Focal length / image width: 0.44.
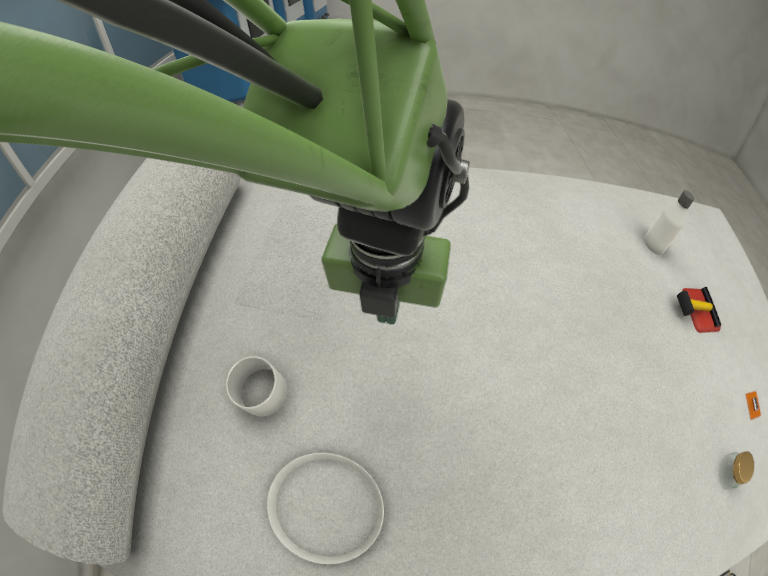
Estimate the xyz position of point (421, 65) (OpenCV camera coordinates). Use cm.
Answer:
(1.3, -7.9, 10.0)

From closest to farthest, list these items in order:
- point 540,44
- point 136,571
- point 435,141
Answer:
point 435,141 < point 136,571 < point 540,44

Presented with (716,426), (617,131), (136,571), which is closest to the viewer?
(136,571)

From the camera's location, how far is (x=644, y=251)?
670 mm

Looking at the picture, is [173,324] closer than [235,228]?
Yes

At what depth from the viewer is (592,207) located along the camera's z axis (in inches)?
29.71

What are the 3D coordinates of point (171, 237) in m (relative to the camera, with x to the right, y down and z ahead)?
(-0.409, -0.097, 0.549)

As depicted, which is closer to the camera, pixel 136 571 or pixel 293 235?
pixel 136 571

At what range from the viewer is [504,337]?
1.884ft

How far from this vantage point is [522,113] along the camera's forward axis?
243.2cm

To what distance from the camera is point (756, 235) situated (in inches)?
65.32

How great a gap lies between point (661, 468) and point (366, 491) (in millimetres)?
540

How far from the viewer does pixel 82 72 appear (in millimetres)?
15

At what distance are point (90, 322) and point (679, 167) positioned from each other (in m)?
3.837

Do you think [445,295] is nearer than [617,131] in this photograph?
Yes

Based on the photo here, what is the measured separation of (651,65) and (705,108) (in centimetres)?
97.6

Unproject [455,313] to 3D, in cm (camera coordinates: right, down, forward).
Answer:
(13.2, 4.7, 60.6)

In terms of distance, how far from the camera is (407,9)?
78 mm

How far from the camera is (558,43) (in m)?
2.018

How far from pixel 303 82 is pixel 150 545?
71.1 cm

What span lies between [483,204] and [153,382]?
800 mm

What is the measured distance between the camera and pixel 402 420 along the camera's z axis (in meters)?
0.505

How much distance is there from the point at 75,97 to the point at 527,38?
10.259 feet
